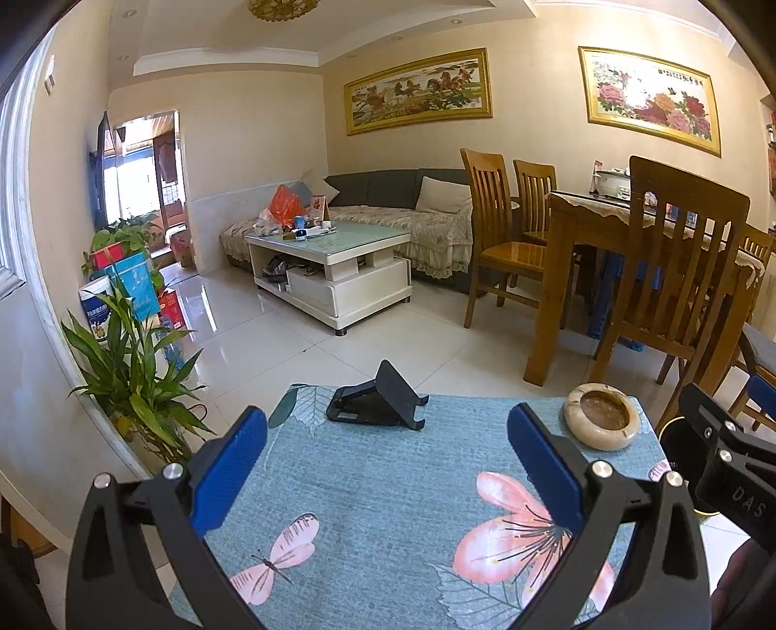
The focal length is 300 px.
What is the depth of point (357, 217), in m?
2.489
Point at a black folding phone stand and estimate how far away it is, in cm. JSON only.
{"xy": [386, 401], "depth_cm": 39.0}
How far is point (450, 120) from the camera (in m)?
2.291
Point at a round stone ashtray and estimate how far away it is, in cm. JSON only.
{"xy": [602, 416], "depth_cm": 37.6}
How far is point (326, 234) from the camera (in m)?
1.747
